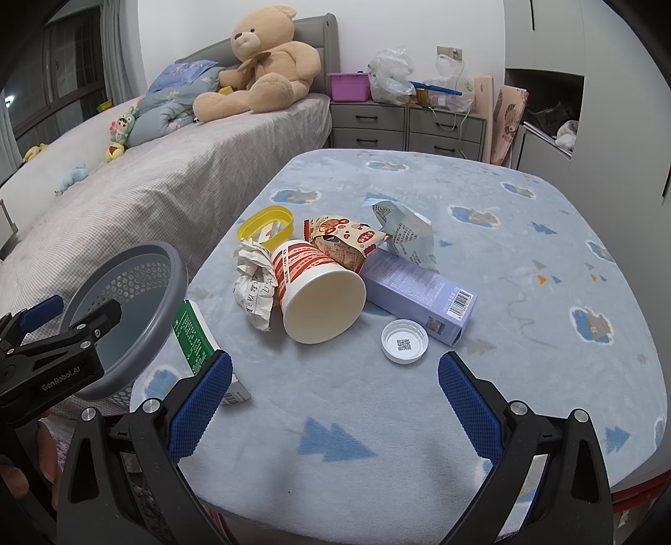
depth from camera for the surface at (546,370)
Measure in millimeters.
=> The surface at (546,370) sits about 176 millimeters away.
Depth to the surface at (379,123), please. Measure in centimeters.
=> Close to 131 centimeters.
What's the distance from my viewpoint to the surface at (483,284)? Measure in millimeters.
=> Close to 259 millimeters.
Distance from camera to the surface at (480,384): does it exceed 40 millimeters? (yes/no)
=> yes
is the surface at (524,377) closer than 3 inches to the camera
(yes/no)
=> no
